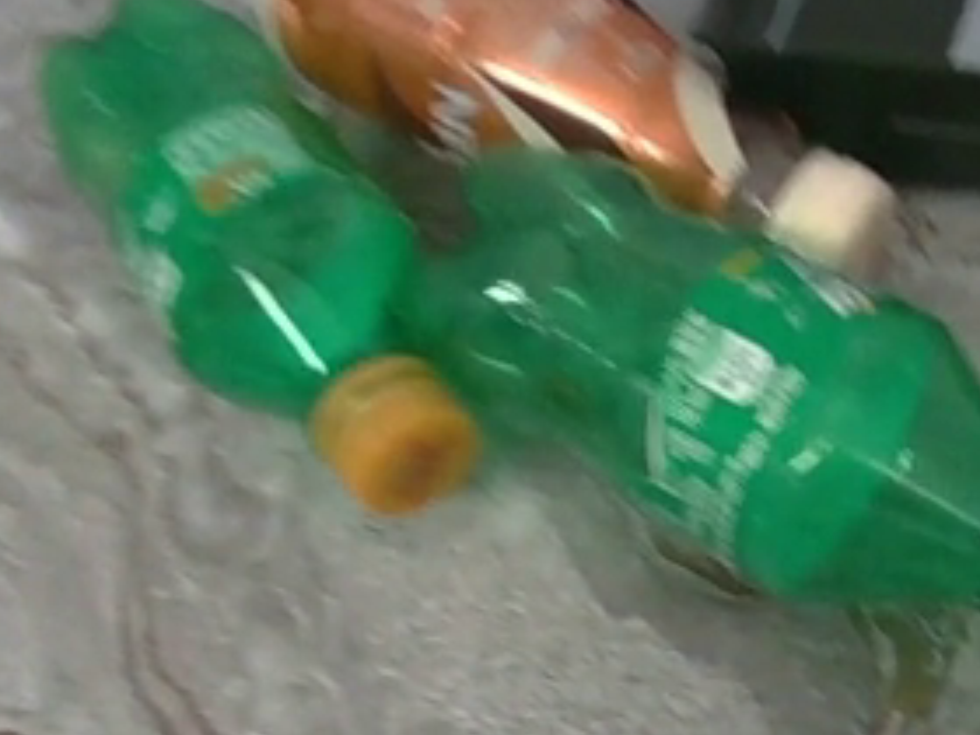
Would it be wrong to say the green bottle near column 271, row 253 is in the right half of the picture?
yes

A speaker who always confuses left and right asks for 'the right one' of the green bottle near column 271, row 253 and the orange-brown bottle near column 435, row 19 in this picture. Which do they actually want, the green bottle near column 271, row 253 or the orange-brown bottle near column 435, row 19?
the green bottle

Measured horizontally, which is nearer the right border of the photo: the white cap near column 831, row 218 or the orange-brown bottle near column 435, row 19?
the white cap

